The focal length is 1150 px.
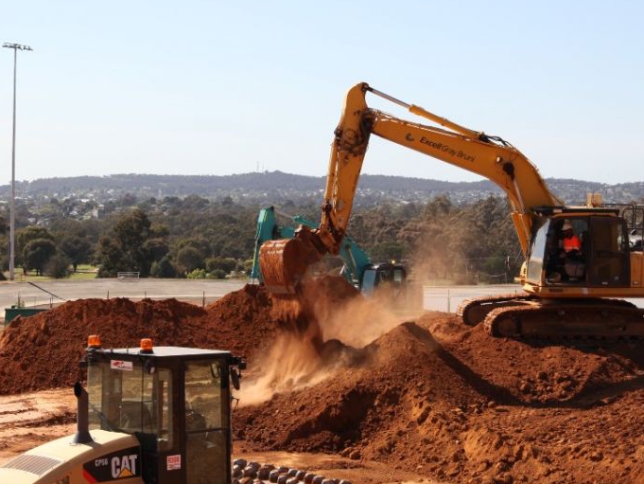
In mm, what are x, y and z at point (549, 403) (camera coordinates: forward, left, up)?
(19768, -3901, -2769)

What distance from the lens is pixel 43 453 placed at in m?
9.46

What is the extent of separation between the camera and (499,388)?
797 inches

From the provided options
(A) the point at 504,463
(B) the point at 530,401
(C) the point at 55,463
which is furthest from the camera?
(B) the point at 530,401

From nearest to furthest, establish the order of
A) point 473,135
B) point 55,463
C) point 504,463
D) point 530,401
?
point 55,463 → point 504,463 → point 530,401 → point 473,135

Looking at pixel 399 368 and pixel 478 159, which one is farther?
pixel 478 159

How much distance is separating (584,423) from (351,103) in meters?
8.07

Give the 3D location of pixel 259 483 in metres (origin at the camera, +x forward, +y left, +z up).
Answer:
(11.12, 0.60, -2.33)

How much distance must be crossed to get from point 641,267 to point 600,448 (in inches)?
278

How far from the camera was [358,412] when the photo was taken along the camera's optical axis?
64.4 feet

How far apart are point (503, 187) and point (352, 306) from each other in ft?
14.9

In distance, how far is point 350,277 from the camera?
3663cm

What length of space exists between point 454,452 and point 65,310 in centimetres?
1292

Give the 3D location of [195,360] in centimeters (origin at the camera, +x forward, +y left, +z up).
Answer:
(975, 107, -100)

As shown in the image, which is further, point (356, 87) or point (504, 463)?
point (356, 87)

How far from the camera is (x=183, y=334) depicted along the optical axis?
27.9 metres

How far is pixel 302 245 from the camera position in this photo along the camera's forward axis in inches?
870

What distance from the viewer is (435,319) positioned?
2613 centimetres

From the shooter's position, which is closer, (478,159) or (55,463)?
(55,463)

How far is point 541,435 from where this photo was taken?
17556 millimetres

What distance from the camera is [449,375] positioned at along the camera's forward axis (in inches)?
791

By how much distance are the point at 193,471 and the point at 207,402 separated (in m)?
0.60

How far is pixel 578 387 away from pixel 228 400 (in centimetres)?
1161
